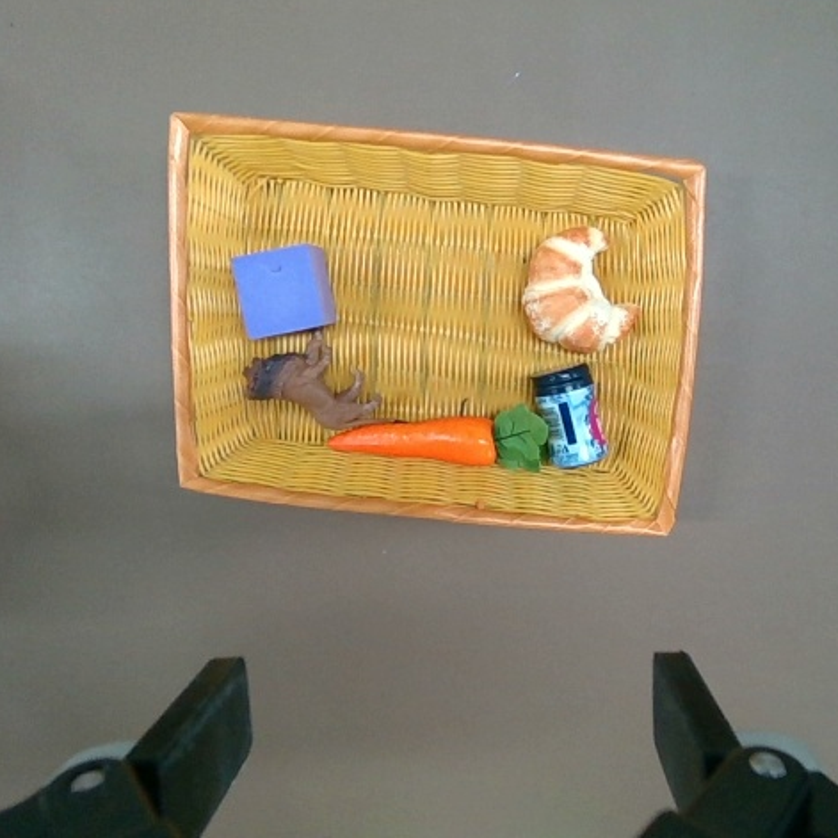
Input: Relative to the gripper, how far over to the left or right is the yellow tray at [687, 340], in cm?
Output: 15.9 centimetres right
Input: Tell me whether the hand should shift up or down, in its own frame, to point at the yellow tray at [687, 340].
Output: up
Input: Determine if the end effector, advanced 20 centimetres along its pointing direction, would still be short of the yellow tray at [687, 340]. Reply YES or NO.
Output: YES
